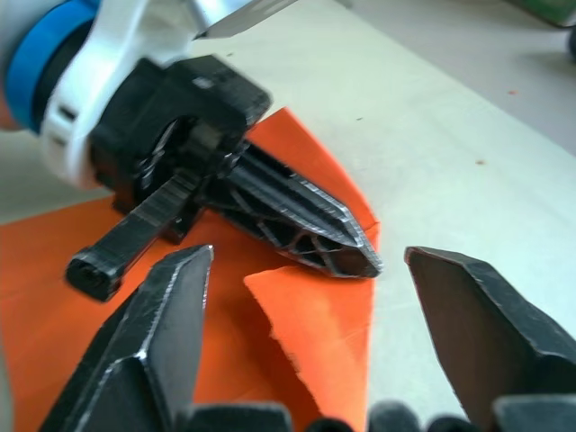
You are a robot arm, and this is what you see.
Along the camera's viewing axis, the surface at <514, 95> is 25.4 centimetres out.
Between the surface at <155, 178> and the surface at <129, 29>, the more distant from the lens is the surface at <155, 178>.
Checking the surface at <60, 135> against the surface at <560, 202>, the farther from the camera turns out to be the surface at <560, 202>.
